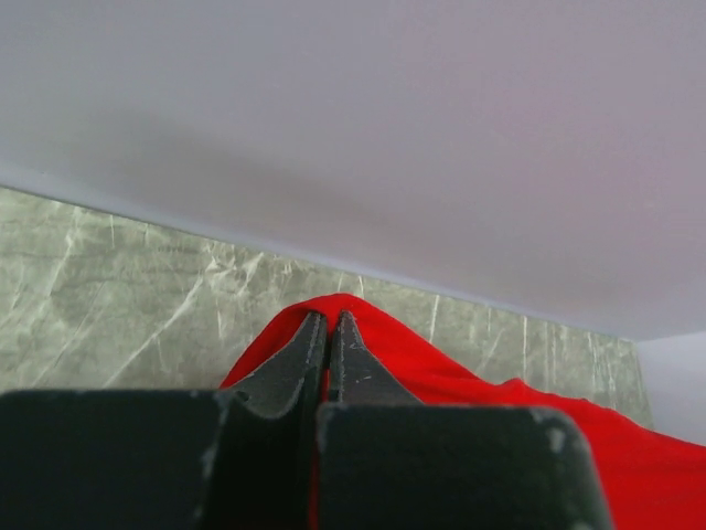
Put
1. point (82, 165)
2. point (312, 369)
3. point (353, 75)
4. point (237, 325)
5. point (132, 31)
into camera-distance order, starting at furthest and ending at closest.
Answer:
1. point (237, 325)
2. point (82, 165)
3. point (353, 75)
4. point (132, 31)
5. point (312, 369)

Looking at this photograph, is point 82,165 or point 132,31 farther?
point 82,165

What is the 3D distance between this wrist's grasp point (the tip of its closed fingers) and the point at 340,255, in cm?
17.3

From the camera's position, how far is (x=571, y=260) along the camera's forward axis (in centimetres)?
34.9

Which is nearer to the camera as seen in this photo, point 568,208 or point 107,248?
point 107,248

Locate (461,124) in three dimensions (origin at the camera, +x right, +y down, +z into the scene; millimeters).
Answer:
(49, -64, 192)

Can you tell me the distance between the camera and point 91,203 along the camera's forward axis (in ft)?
0.762

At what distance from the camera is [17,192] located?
0.688ft

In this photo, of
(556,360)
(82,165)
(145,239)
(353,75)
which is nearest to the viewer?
(353,75)

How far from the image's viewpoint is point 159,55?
15.3 centimetres

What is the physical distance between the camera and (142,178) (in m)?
0.222

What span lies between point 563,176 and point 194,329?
222mm

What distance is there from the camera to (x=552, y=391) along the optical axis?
0.475m

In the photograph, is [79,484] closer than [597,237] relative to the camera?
Yes

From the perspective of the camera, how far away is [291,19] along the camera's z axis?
0.463ft

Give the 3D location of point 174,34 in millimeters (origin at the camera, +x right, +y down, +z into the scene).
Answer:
(-60, -79, 145)

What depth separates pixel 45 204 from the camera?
0.216 m

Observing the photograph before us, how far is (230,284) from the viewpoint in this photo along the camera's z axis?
268mm

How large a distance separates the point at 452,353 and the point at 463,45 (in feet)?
0.934

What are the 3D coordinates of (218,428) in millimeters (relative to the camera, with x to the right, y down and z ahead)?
(-11, 14, 37)

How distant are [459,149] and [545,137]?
40mm

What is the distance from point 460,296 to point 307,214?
0.690ft

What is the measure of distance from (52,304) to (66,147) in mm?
75

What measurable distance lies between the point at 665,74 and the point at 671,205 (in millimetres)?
133

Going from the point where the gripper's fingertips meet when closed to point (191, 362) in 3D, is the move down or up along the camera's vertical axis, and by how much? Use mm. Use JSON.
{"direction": "down", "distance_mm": 35}

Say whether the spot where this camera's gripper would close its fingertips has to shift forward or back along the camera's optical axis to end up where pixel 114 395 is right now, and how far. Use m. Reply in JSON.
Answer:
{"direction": "back", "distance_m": 0.115}

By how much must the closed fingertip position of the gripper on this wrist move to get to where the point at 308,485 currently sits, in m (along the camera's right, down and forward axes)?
(-0.001, 0.018, -0.079)
